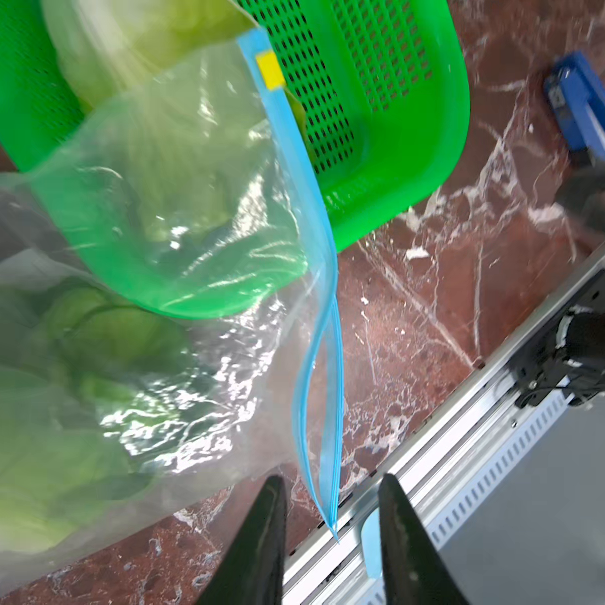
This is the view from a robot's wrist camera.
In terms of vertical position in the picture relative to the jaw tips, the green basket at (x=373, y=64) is further up.
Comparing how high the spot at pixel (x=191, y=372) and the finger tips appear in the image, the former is higher.
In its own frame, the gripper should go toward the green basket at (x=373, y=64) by 0.03 m right and 0.12 m up.
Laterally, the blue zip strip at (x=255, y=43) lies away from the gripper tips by 0.04 m left.
